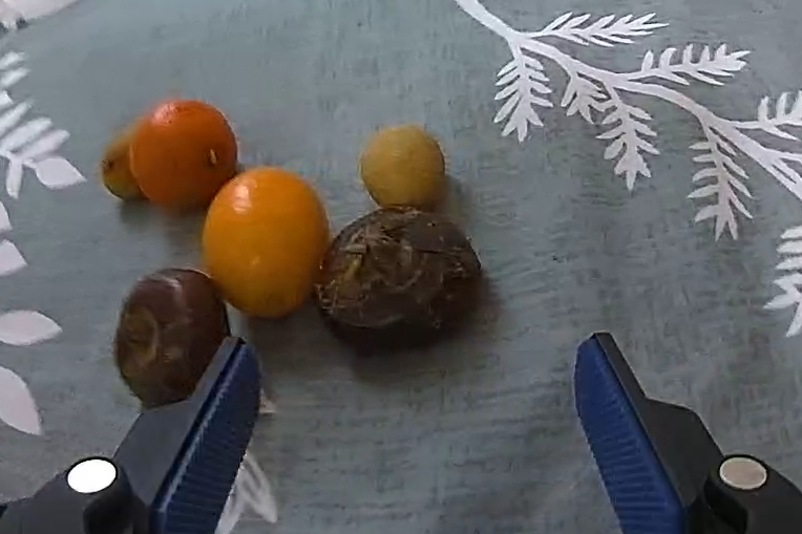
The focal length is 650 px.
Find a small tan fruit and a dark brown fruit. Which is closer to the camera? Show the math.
Small tan fruit: at (402, 168), depth ≈ 19.0 cm
Dark brown fruit: at (402, 273), depth ≈ 16.0 cm
Depths: 16.0 < 19.0
Answer: dark brown fruit
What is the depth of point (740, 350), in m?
0.142
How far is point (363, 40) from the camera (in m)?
0.269
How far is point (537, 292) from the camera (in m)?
0.169
